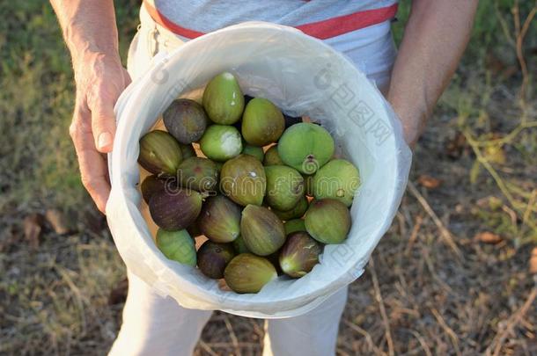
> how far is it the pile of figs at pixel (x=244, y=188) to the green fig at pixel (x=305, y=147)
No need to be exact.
Roughly 82 millimeters.
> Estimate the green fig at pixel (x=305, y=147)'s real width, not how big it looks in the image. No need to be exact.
Maybe 60 millimeters.
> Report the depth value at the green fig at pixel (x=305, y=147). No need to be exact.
That's 1175 millimeters.
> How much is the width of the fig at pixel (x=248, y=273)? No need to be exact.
I'd put it at 40 millimeters.
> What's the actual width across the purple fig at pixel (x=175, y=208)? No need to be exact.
Around 53 millimeters, I'd say.
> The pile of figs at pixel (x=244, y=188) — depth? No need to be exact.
Close to 1151 millimeters.
